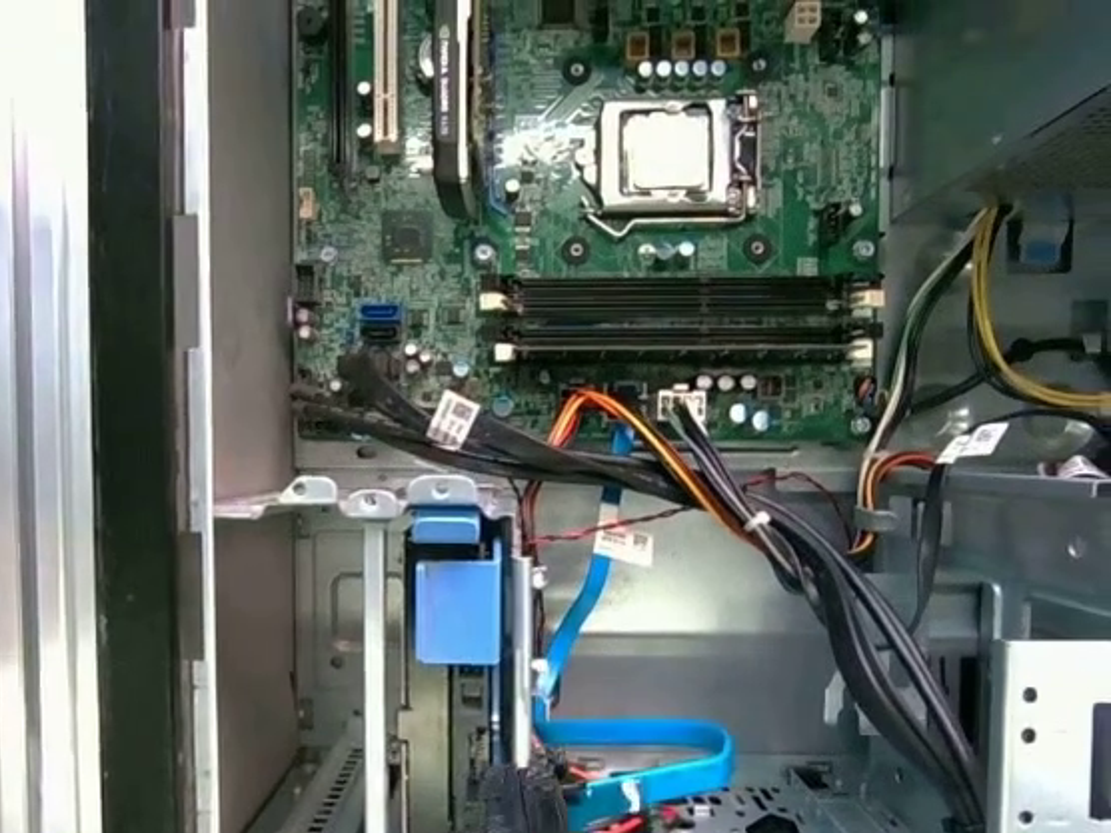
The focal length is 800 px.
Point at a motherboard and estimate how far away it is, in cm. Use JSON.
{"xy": [562, 194], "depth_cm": 33.0}
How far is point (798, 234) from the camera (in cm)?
32.5
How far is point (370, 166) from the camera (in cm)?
33.2
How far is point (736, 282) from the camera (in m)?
0.322
